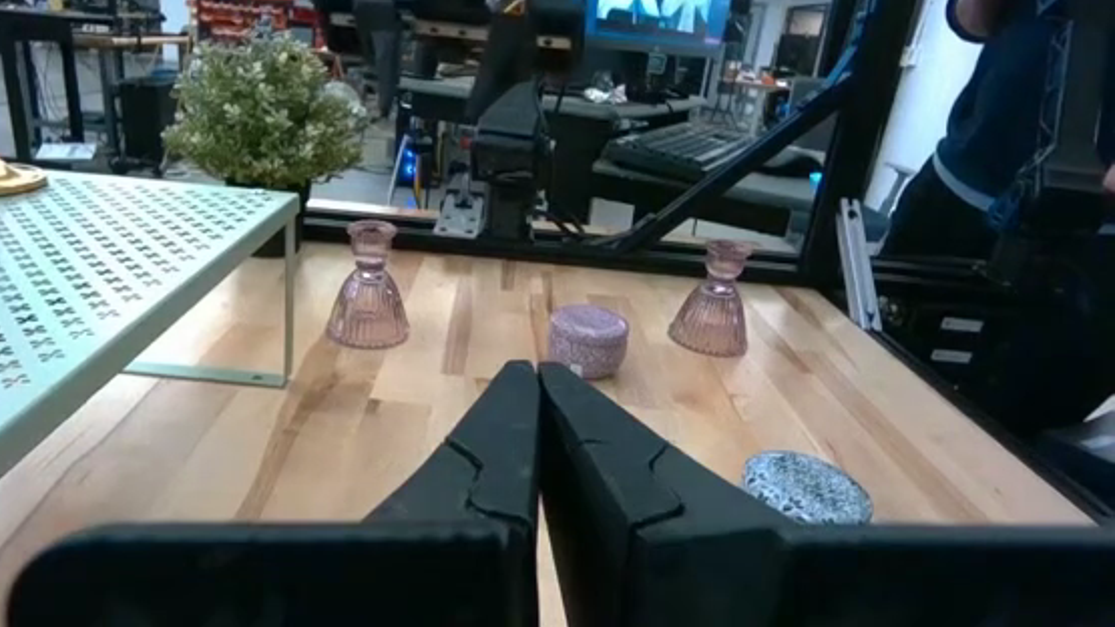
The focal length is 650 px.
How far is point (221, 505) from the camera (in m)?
0.331
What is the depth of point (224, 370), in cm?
44.3
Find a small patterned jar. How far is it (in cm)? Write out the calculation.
Pixel: (589, 330)
Opposite edges: (549, 342), (625, 342)
Apparent size = 625 − 549 = 76 px
Physical size ≈ 5.5 cm
Depth = focal length × physical size / apparent size = 650 × 5.5 / 76 = 47.0 cm
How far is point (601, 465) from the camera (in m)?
0.070
